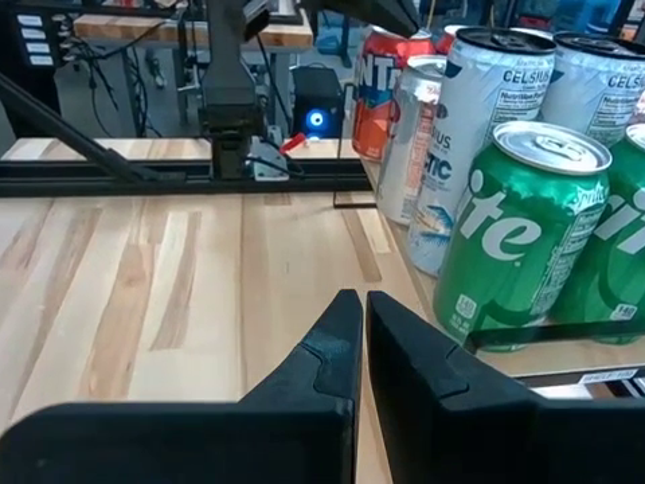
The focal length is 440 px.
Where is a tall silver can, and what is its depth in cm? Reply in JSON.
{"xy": [418, 88], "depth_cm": 29.5}
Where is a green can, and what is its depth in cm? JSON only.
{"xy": [531, 206], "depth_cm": 19.3}
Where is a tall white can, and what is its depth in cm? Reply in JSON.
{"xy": [499, 59], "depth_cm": 21.7}
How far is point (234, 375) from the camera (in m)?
0.401
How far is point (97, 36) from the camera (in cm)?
146.8
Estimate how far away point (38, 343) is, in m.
0.411
